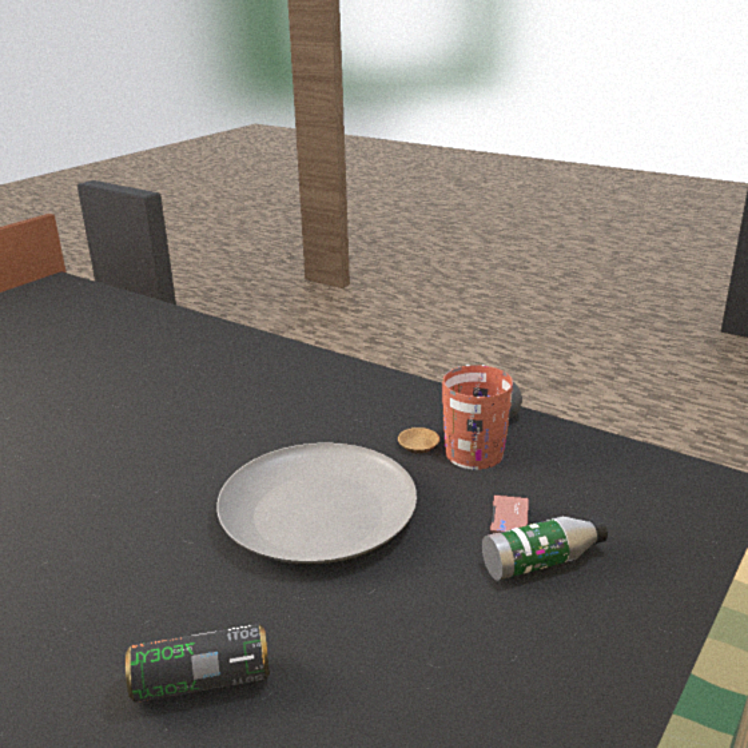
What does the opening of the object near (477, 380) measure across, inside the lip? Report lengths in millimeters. 93
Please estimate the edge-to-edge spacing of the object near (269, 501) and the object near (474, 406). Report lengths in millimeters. 87
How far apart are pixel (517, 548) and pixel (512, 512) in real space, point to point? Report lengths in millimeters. 107
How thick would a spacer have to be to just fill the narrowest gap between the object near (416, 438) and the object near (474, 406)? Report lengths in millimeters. 11
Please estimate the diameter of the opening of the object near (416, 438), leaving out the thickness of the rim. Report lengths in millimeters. 56
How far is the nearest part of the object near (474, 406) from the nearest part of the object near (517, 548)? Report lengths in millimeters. 173
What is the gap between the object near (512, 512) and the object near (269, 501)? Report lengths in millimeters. 96
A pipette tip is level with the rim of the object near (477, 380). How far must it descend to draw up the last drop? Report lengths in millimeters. 117
